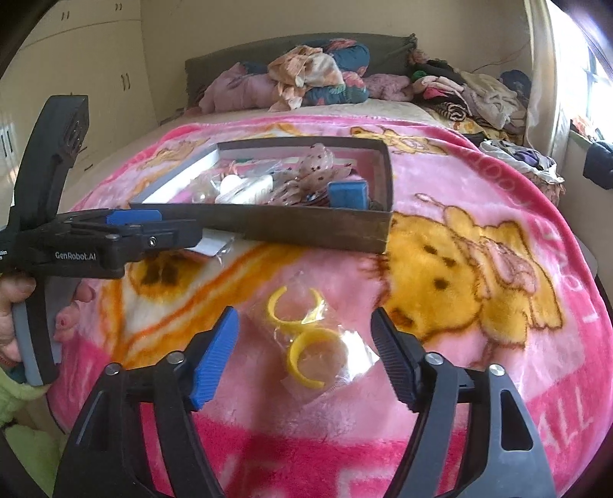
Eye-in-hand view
For my depth test, please say which of the point at 470,98 and the point at 222,138 is the farther object.
1. the point at 222,138 2. the point at 470,98
2. the point at 470,98
How much distance separates the camera from the point at 215,121?
1. 1588 millimetres 2. 1019 millimetres
2. 1019 millimetres
Estimate the distance between the camera and the point at 317,194.
1. 132 millimetres 2. 232 millimetres
2. 232 millimetres
